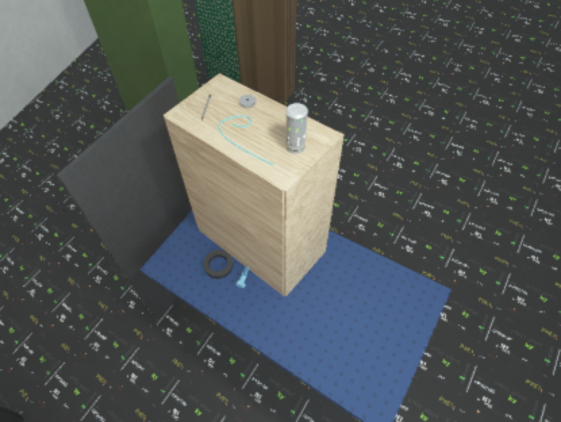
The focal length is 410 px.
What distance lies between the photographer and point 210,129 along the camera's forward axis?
1.171 meters

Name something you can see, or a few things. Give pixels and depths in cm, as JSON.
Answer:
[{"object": "can", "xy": [295, 127], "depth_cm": 102.7}]

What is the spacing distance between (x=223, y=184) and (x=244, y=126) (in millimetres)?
193

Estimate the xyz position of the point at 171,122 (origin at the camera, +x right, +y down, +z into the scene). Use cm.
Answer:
(-32.9, -26.8, 119.9)

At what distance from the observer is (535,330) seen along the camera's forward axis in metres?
2.338

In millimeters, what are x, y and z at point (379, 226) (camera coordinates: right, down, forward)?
(608, 93, 2702)

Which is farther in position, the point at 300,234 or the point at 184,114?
the point at 300,234

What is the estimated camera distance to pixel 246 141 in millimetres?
1140

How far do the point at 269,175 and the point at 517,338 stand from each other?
6.202ft

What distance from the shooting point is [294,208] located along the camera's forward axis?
114.4 centimetres

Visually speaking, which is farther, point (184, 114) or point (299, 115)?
point (184, 114)

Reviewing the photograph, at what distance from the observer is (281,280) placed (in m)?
1.466

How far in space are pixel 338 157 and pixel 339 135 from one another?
8.3 centimetres

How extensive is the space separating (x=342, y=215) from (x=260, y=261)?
4.456 feet

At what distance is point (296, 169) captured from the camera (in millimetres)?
1078

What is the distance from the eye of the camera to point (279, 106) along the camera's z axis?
122.1cm

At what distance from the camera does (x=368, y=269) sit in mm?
1626
